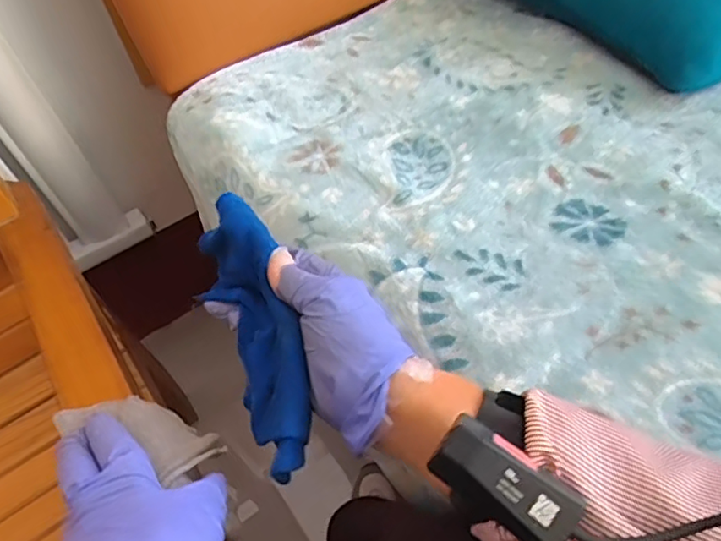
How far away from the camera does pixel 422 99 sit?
580 millimetres

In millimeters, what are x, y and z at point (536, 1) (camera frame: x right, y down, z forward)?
(189, -290, 624)

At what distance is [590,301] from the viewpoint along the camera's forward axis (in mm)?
423

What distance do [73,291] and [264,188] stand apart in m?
0.19

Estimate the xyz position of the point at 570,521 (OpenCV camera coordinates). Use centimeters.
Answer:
(9.5, 11.4, 26.3)

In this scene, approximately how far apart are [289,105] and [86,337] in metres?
0.30

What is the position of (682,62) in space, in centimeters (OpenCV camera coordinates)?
(28.3, -18.3, 50.9)

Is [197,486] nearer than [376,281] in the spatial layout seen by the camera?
Yes

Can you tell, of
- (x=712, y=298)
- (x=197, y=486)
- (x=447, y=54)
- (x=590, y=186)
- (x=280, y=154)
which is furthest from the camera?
(x=447, y=54)

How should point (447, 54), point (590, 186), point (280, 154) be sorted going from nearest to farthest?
point (590, 186)
point (280, 154)
point (447, 54)

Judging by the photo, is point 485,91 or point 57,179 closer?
point 485,91

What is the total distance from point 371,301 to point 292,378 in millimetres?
66

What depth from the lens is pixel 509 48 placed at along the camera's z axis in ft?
2.01

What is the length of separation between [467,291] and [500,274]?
31 mm

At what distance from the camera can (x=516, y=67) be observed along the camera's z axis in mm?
588

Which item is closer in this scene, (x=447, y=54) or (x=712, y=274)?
(x=712, y=274)

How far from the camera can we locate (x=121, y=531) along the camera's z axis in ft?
0.90

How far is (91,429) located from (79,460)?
0.072 ft

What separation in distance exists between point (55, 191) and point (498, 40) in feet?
1.92

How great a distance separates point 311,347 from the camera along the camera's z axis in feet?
1.12

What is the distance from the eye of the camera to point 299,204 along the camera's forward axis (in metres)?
0.52

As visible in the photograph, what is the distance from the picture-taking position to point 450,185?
510 mm

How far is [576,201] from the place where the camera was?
0.48 meters
